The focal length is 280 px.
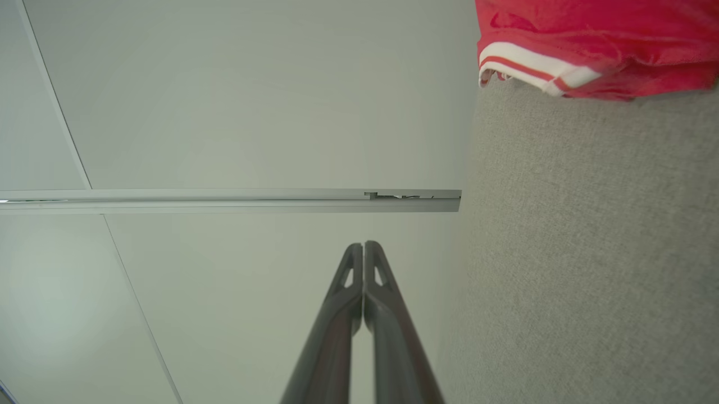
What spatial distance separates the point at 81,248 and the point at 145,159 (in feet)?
1.192

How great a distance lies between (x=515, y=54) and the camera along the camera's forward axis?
16.0cm

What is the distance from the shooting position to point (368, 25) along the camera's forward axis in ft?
1.924

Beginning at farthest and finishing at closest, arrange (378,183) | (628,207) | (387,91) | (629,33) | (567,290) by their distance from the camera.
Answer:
(378,183) > (387,91) > (567,290) > (628,207) > (629,33)

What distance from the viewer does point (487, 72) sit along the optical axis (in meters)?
0.213

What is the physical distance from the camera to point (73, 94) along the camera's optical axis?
651 millimetres

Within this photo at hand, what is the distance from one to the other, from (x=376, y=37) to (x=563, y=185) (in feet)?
1.867

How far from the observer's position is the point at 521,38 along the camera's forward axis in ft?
0.501

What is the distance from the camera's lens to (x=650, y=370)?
0.123 m

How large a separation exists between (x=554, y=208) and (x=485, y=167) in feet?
0.434

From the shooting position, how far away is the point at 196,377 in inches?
39.80

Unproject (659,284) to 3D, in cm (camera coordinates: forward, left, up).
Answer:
(12.0, -14.0, -2.9)

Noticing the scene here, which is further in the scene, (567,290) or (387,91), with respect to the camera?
(387,91)

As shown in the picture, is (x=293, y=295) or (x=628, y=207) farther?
(x=293, y=295)

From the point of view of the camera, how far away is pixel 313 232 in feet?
2.582

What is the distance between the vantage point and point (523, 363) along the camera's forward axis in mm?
222

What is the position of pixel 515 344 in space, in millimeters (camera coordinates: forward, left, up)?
(235, -136, -105)

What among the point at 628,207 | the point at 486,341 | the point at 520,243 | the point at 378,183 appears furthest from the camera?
the point at 378,183

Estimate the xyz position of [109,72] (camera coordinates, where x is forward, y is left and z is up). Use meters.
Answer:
(0.631, 0.590, 0.358)

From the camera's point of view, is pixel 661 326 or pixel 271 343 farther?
pixel 271 343

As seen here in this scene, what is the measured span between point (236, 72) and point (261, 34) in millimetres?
100

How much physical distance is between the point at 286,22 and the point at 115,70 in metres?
0.428

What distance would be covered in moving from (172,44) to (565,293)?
2.735ft
